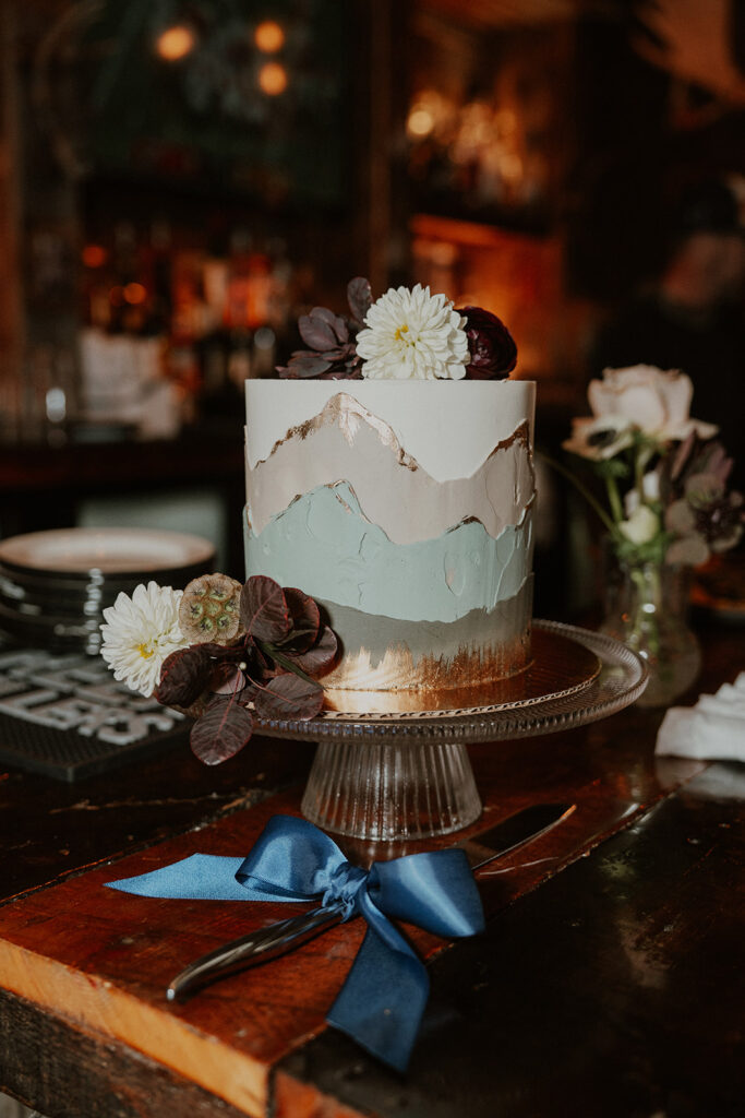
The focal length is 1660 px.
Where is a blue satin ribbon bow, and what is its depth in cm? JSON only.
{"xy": [367, 895], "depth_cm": 80.0}
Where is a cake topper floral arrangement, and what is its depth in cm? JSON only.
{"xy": [401, 339], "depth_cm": 88.1}
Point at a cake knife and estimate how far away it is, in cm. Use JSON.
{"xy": [333, 915], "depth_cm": 81.8}
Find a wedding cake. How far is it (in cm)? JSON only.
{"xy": [399, 516], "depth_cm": 87.4}
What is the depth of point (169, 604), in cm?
84.3
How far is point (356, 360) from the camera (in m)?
0.919
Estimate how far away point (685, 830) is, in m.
0.937
